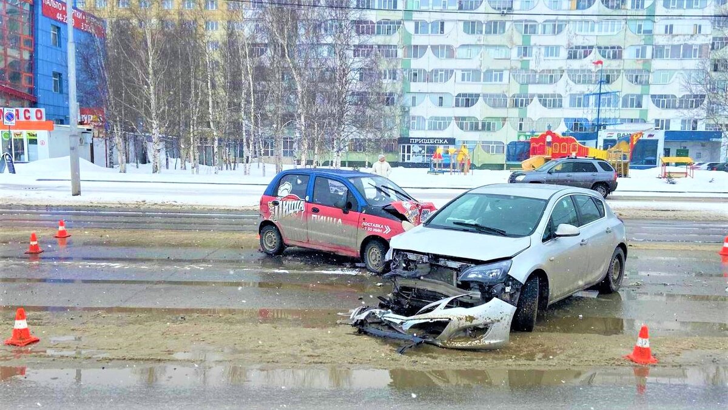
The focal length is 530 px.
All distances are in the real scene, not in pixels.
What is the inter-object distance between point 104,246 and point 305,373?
7.58m

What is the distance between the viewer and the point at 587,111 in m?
63.4

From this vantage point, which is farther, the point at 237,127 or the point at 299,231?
the point at 237,127

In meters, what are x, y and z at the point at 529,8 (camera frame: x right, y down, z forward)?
(19.67, -23.34, 63.31)

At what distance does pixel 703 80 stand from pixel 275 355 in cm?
6175

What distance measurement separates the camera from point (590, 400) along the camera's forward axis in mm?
4230

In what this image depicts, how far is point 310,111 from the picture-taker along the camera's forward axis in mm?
38656

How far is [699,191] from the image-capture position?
2956 centimetres

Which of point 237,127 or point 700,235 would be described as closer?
point 700,235

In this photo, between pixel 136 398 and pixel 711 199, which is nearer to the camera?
pixel 136 398

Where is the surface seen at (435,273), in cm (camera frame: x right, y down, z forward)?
(75, 72, 565)

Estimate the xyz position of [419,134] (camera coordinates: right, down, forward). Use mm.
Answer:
(6841, -8636, 65812)

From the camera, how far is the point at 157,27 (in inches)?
1475

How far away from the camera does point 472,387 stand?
4.45m

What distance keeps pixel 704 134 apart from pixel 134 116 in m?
62.5

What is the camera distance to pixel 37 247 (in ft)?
32.8

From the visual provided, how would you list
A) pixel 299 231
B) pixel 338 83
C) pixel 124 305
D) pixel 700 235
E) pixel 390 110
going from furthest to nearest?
pixel 390 110
pixel 338 83
pixel 700 235
pixel 299 231
pixel 124 305

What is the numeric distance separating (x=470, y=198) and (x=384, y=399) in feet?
11.7

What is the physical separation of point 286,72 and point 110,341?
36.0 metres

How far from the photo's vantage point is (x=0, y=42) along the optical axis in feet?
153

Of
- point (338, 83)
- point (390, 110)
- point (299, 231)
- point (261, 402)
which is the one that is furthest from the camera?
point (390, 110)

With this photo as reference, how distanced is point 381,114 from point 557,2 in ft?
100

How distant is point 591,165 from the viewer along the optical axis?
77.6 ft
